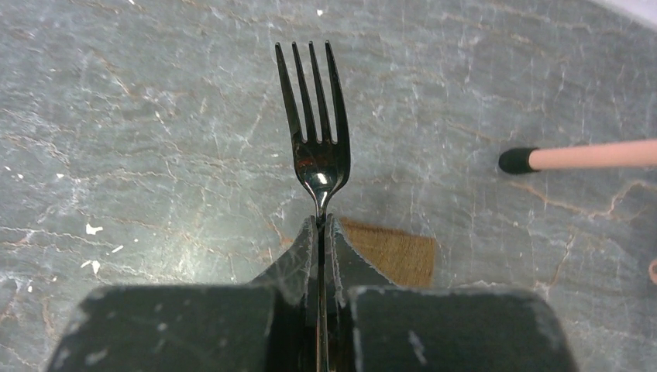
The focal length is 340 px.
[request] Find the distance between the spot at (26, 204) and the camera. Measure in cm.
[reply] 22.8cm
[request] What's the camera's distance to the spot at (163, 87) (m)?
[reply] 0.249m
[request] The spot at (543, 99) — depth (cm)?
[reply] 26.4cm
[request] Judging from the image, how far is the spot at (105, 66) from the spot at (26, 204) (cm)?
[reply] 11.3cm
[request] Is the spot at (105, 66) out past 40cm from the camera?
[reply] nope
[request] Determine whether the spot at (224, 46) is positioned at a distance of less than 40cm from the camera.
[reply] yep
